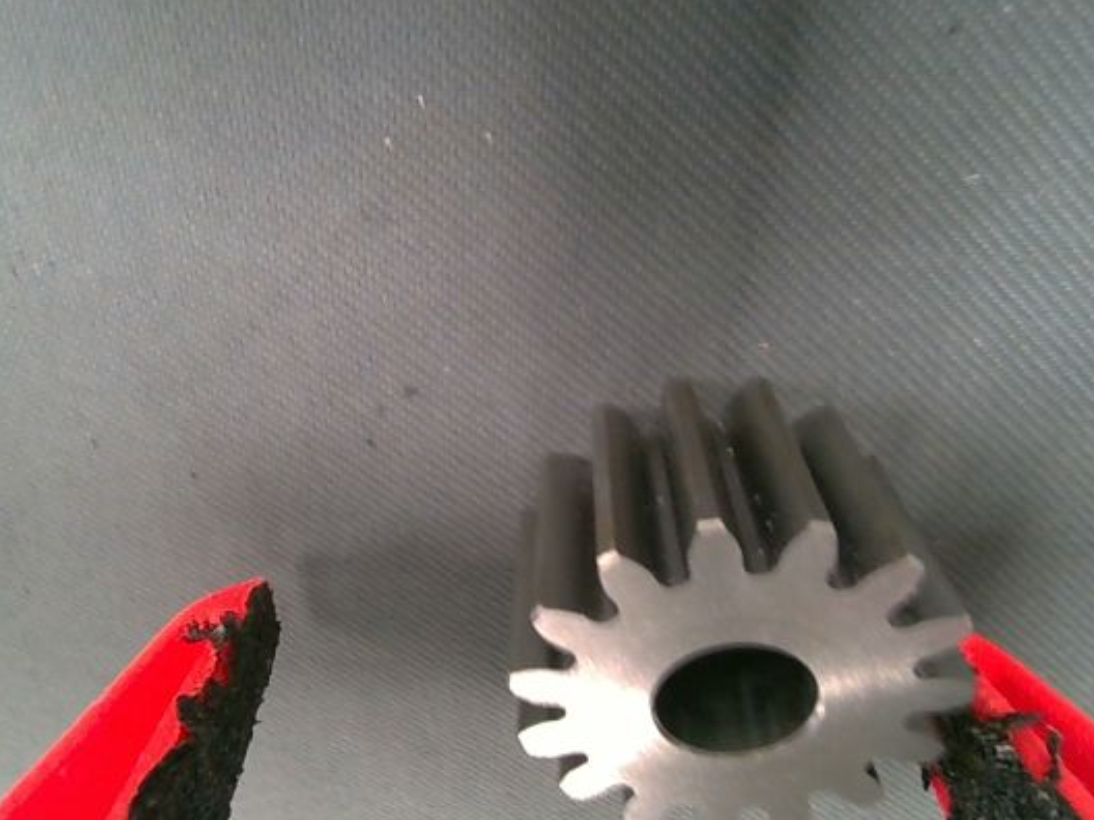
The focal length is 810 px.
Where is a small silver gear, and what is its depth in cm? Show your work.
Location: (734, 671)
Edge pixels: (733, 403), (743, 811)
Size in the image = sqrt((743 - 733)**2 + (811 - 403)**2) = 408 px
True size ~ 4.2 cm
Distance = focal length * true size / size in the image = 810 * 4.2 / 408 = 8.3 cm
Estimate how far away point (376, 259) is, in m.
0.080
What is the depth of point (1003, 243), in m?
0.076
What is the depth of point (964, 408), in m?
0.085
